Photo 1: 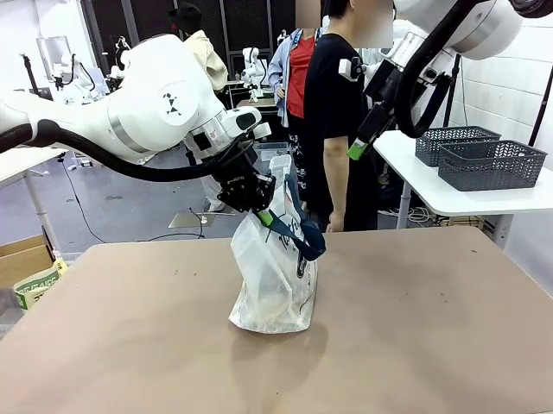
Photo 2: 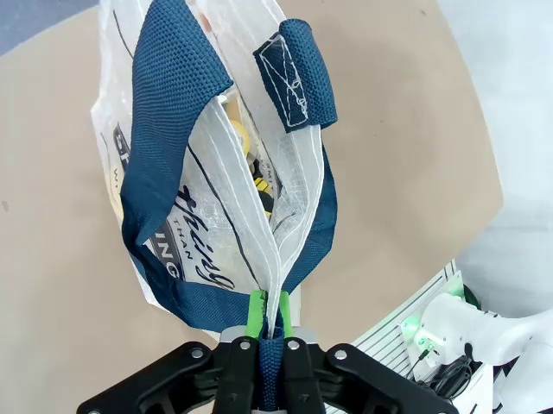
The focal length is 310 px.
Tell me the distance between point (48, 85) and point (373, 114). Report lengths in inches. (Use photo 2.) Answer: Roughly 17.2 inches.
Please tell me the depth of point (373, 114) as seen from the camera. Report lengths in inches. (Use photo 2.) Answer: Roughly 16.9 inches.
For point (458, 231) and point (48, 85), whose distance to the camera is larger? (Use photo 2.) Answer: Point (458, 231).
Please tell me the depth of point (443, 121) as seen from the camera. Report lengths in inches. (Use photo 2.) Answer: Roughly 19.0 inches.
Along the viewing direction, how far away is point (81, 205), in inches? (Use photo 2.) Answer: Roughly 12.4 inches.
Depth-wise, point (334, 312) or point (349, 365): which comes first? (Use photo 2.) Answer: Point (349, 365).
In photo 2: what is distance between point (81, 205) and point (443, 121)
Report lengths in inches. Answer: Roughly 22.3 inches.
